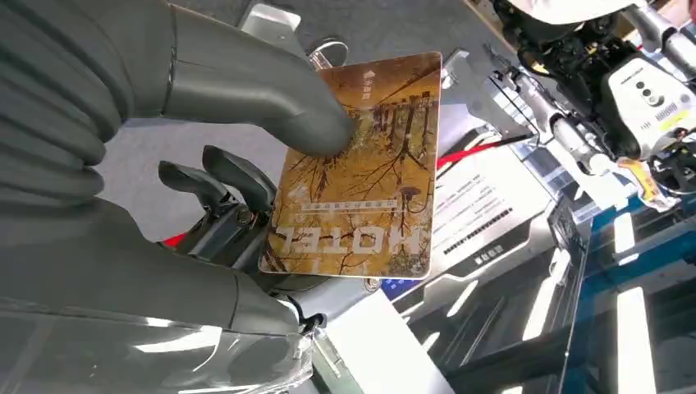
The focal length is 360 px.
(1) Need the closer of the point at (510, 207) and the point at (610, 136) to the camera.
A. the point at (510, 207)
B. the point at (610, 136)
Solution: B.
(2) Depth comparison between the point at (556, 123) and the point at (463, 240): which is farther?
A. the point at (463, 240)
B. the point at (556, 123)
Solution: A.
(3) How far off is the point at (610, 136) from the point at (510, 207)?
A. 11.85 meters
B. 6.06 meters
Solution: B.
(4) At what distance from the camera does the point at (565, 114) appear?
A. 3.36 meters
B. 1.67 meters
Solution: B.
